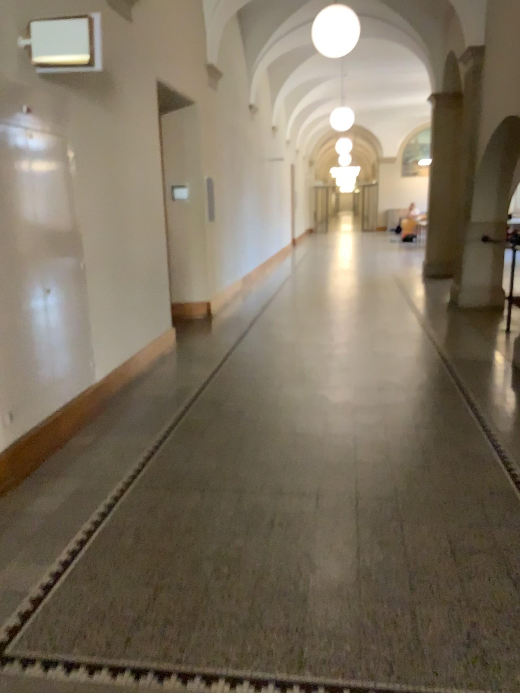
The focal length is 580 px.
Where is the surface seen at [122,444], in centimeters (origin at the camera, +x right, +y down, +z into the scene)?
(-87, 67, 370)

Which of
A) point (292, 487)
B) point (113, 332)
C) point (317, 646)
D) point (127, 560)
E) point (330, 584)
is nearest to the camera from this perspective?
point (317, 646)

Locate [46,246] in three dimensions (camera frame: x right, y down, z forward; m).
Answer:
(-1.30, -0.57, 3.58)

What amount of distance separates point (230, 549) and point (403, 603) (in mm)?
767

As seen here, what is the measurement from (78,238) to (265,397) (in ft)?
5.89

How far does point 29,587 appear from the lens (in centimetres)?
234

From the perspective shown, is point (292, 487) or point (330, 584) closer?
point (330, 584)

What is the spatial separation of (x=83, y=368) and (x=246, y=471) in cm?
156

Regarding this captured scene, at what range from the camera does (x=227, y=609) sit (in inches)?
85.6

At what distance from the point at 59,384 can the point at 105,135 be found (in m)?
1.99

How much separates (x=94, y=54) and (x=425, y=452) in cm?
300

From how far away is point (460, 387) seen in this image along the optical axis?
15.1 ft

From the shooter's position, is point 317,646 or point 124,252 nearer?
point 317,646

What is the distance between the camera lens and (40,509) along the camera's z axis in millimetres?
2945

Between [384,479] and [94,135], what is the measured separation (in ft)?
10.4

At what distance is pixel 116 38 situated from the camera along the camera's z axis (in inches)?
182

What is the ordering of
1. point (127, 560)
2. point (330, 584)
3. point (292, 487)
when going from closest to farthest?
point (330, 584), point (127, 560), point (292, 487)

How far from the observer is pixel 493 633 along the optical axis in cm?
204

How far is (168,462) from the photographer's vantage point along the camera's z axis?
343 cm

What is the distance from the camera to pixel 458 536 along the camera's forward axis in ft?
8.60

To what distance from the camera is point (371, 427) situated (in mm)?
3869

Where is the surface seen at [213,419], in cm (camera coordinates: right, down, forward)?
(-32, 57, 410)
